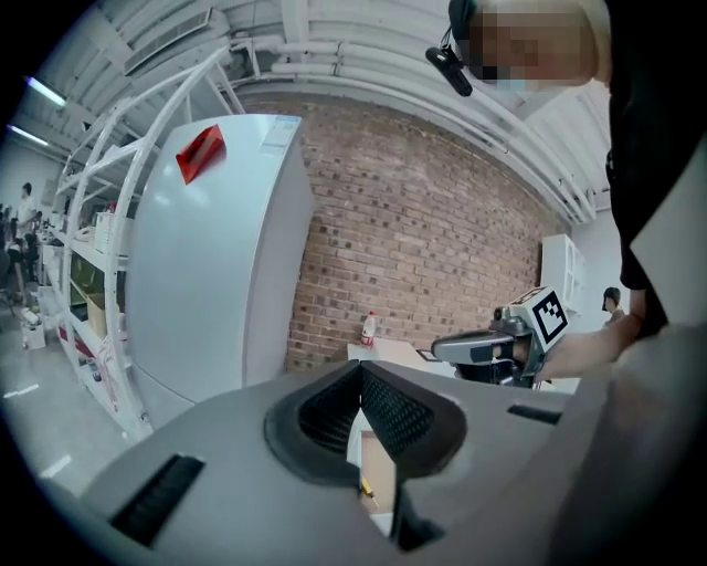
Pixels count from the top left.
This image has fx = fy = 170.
Using depth, how far is the surface at <455, 284> from the surface at <283, 328> in cm? Reply in plain English.
Answer:
110.3 cm
What depth does the camera see the surface at <455, 284> at in cm? Reply in plain English.
Answer:
106.1 cm.
how far away is the surface at <419, 347> from the camera in this shot
In cm, please. Reply in plain English.
Answer:
It's about 103.5 cm away.
How far is the surface at <394, 290> to the surface at <419, 347> in cm? Reply in plain English.
Answer:
Close to 43.3 cm.
The surface at <440, 284> is it farther from camera than the surface at <434, 363>? Return a boolean.
Answer:
True
